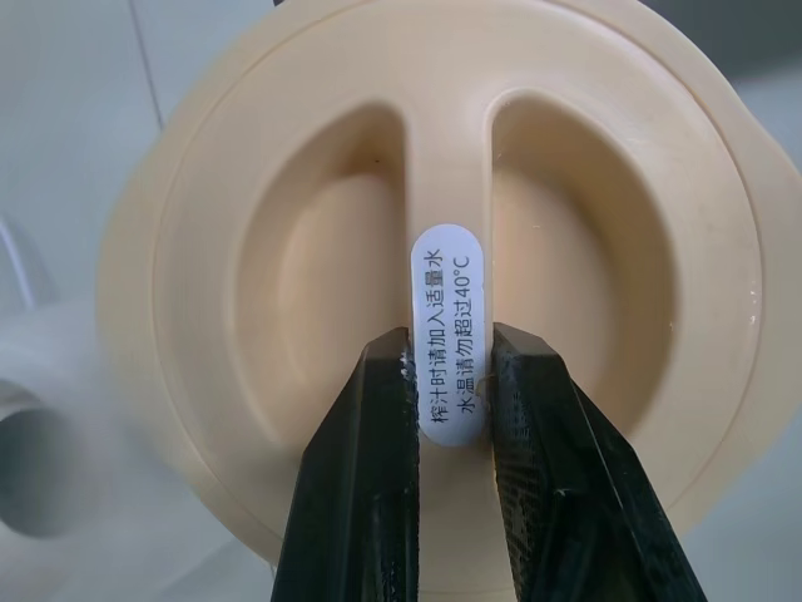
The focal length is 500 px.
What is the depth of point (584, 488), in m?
0.061
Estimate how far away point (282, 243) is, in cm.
10.7
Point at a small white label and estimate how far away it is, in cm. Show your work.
Position in the image: (449, 331)
Opposite edges: (446, 223), (452, 445)
Span in pixels = sqrt((452 - 446)^2 + (445 - 223)^2) = 222 px
True span: about 4.0 cm
Depth = focal length * true span / span in pixels = 500 * 4.0 / 222 = 9.0 cm
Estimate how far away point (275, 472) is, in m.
0.101
